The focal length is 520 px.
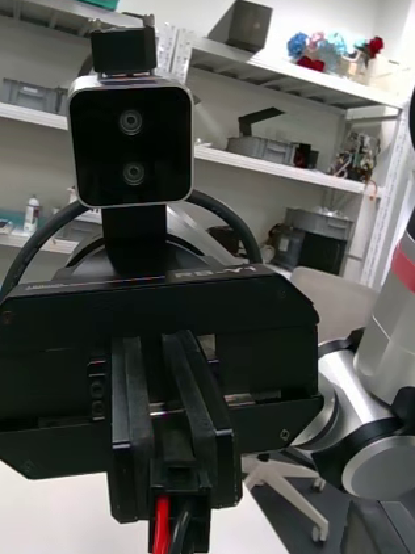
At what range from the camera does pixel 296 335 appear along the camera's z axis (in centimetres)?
17.4

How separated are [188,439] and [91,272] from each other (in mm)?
93

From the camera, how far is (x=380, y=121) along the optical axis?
11.409 feet

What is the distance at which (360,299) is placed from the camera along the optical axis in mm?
2184

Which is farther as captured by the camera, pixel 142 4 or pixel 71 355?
pixel 142 4

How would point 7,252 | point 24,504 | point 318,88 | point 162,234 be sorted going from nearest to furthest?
1. point 162,234
2. point 24,504
3. point 7,252
4. point 318,88

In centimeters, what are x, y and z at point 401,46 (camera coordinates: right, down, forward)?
(120.9, -144.5, 332.6)

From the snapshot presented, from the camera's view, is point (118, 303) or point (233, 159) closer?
point (118, 303)

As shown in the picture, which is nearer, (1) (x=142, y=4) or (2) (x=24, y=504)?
(2) (x=24, y=504)

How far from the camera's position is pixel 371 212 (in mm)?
3474

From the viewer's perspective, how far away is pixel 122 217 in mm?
199

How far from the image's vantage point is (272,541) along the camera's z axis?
0.795 m

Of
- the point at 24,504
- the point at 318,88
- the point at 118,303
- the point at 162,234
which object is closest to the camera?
the point at 118,303

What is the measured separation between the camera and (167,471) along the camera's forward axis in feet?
0.329

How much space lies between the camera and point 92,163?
16.9 centimetres

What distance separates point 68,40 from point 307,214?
1719mm

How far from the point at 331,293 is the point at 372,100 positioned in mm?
1531

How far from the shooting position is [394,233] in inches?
134.29

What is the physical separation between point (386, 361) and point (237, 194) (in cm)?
292.3

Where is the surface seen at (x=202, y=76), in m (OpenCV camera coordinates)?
(-0.030, -1.191, 3.087)

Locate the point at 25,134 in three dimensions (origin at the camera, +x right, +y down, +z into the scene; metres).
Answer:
(-0.960, -0.753, 2.670)

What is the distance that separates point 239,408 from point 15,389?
0.074m

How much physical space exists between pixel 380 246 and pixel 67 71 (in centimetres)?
217.1
